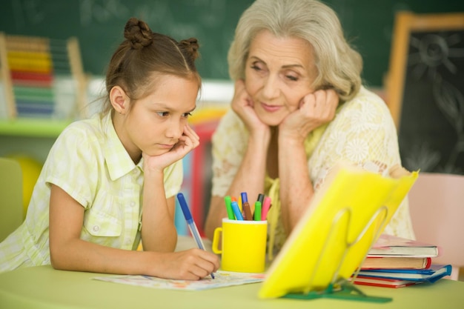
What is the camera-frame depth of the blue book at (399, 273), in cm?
244.6
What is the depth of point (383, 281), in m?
2.42
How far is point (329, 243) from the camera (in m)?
2.19
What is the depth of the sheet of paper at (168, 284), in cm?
233.6
